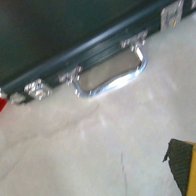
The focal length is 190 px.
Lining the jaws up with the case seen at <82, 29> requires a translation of 0.7 centimeters to the right and 2.8 centimeters up.
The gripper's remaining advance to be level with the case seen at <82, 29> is 17.1 centimeters.
